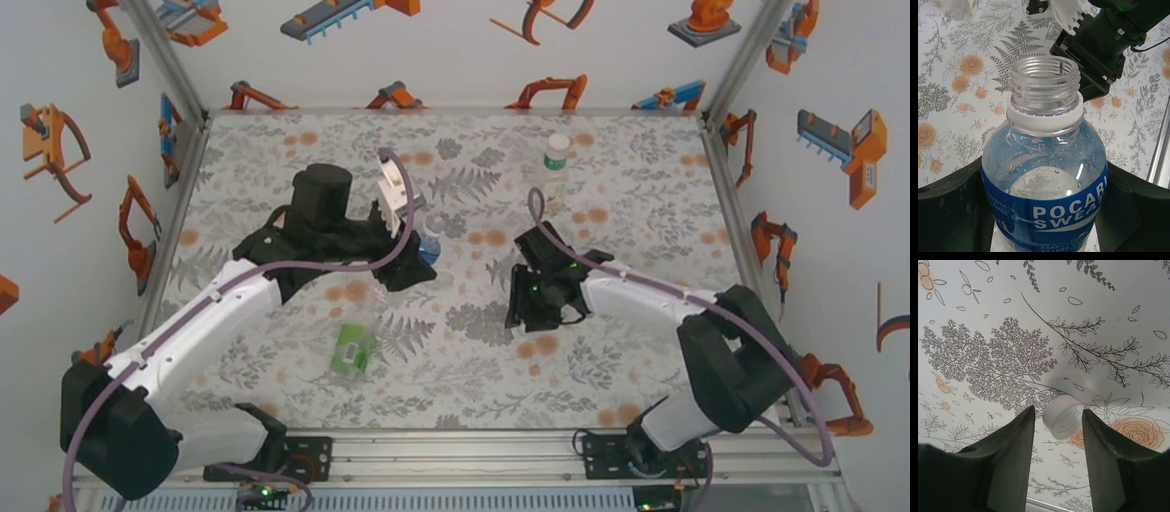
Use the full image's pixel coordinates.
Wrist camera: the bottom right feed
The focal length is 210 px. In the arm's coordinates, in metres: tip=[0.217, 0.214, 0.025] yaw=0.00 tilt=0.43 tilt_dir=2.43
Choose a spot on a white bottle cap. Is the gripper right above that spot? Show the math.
White bottle cap: at (1063, 417)
Where the gripper would land: (1058, 411)
Offset right in the image ≈ 0.003 m
Offset up in the image ≈ -0.004 m
Image right, in the arm's axes = (cos(yaw), sin(yaw)) = (cos(0.00), sin(0.00)) = (1.000, 0.000)
Image up, in the arm's axes = (-sin(yaw), cos(yaw)) = (0.000, 1.000)
Move = offset right * image right + offset up * image up = 0.003 * (1.000, 0.000) + (-0.004) * (0.000, 1.000) = (0.003, -0.004) m
Target = tip + move = (0.217, 0.214) + (0.003, -0.004) = (0.220, 0.210) m
Length of the move = sqrt(0.003^2 + (-0.004)^2) = 0.005 m
Lined up (within 0.02 m)? 0.005 < 0.02, so yes
